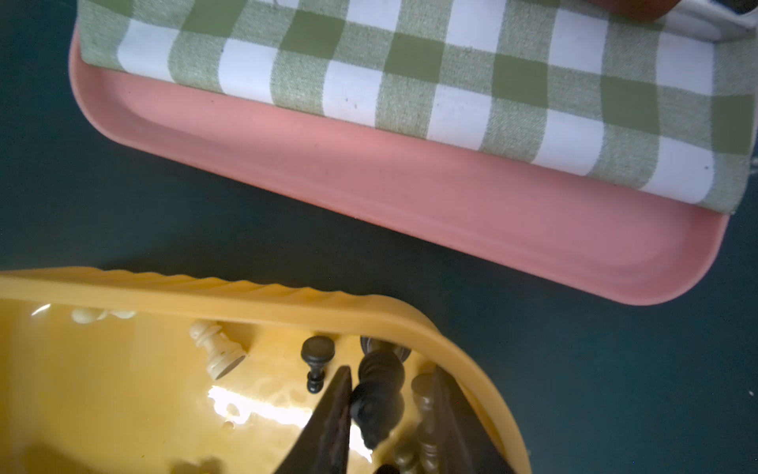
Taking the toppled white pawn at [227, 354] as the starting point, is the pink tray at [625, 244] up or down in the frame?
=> up
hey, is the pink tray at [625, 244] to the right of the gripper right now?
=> yep
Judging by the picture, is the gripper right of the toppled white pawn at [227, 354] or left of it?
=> right
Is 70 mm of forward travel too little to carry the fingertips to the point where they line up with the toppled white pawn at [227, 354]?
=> nope
